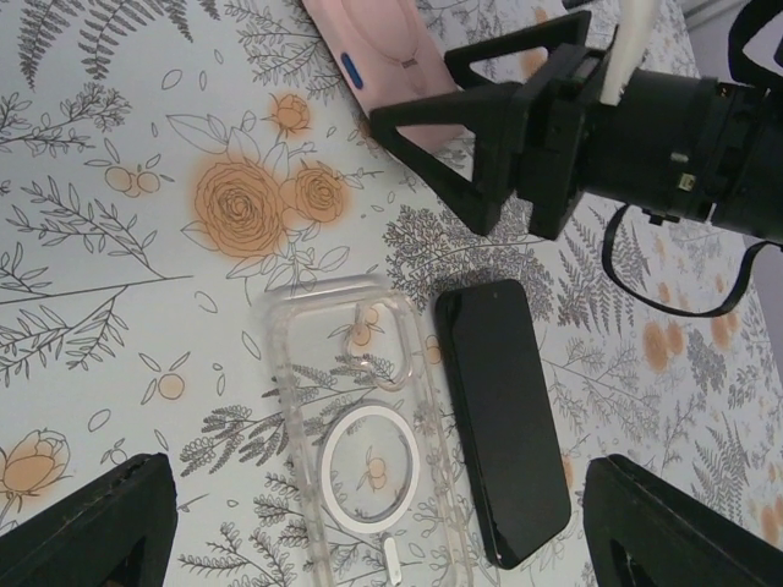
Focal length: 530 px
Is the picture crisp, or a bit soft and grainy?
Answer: A bit soft and grainy
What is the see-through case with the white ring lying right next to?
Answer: A black phone
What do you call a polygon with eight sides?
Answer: An octagon
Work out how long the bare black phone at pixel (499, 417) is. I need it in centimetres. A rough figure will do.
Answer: 15 cm
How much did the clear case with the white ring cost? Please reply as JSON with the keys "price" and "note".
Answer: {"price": null, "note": "The price can't be told from the photo."}
